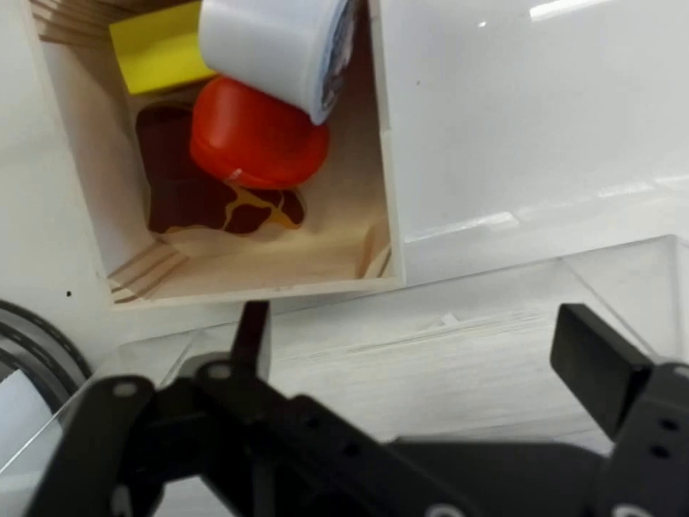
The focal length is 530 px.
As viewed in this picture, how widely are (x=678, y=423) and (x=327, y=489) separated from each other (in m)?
0.062

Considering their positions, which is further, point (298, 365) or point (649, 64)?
point (298, 365)

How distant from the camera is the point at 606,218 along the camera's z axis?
10.40 inches

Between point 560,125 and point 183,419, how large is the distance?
21.9cm

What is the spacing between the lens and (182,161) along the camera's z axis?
0.793 ft

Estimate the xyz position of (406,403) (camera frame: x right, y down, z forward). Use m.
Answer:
(0.034, 0.081, 0.296)

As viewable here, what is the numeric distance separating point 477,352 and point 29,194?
255 mm

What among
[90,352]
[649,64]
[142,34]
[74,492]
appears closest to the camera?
[74,492]

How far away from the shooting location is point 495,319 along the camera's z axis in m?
0.281

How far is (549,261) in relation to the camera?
27.2 cm

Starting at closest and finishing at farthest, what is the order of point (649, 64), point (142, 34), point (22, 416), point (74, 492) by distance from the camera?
point (74, 492) < point (142, 34) < point (649, 64) < point (22, 416)

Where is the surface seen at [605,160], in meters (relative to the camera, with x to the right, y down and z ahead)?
(0.122, -0.046, 0.256)

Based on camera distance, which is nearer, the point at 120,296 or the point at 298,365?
the point at 120,296

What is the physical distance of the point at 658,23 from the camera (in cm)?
23.7

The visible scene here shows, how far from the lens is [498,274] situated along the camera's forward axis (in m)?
0.274

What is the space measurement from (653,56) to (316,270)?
0.175 m

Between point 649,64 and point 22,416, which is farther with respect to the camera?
point 22,416

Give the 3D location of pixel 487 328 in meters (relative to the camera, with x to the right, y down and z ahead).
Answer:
(0.075, 0.037, 0.282)

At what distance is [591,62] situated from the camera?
0.797 ft

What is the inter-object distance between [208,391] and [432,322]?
0.192 meters

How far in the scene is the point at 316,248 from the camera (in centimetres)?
26.8

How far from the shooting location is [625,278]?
273 mm

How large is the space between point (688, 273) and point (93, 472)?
284 mm
